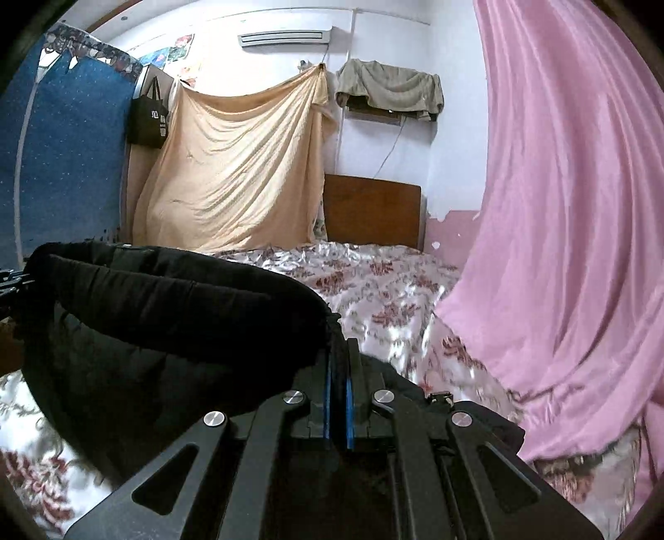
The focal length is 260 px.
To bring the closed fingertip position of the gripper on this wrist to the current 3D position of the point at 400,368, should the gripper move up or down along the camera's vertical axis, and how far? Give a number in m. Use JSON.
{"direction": "down", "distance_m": 0.136}

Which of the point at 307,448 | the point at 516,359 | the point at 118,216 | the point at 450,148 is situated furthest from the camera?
the point at 450,148

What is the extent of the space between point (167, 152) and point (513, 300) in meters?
1.883

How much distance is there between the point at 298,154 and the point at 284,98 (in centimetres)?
50.9

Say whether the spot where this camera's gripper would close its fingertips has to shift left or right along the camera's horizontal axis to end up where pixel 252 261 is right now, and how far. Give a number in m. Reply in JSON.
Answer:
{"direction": "left", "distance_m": 0.382}

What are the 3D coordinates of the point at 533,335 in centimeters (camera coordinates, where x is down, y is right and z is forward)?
(13.8, 51.1, 49.6)

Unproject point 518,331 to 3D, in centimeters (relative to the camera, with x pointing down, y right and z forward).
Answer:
(13.2, 48.6, 53.8)

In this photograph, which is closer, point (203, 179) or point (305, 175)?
point (203, 179)

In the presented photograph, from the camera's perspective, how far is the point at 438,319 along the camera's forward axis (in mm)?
674

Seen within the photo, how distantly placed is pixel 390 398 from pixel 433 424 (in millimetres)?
17

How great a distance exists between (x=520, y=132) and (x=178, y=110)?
1922 mm

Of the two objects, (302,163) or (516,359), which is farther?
(302,163)

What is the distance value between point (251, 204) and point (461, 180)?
1.219 metres

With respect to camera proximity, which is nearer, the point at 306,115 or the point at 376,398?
the point at 376,398

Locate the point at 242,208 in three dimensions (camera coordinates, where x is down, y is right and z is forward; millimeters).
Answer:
(-407, -510, 1331)

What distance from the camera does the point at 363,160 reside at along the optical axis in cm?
172.0

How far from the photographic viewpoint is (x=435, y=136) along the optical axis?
1.583 meters

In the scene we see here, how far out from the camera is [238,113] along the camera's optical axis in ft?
4.663

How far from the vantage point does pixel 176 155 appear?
1266mm

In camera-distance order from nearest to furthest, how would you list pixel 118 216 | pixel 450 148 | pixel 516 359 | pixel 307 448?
pixel 307 448 → pixel 516 359 → pixel 118 216 → pixel 450 148

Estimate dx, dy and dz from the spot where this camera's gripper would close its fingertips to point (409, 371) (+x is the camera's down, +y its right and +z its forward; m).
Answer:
(0.139, 0.148, 0.335)

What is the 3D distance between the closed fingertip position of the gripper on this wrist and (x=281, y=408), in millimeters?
60

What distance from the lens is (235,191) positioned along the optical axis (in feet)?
4.384

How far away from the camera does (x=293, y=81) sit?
4.733ft

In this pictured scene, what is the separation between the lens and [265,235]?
1.400m

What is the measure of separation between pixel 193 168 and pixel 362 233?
4.020 feet

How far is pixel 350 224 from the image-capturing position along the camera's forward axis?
175.1 centimetres
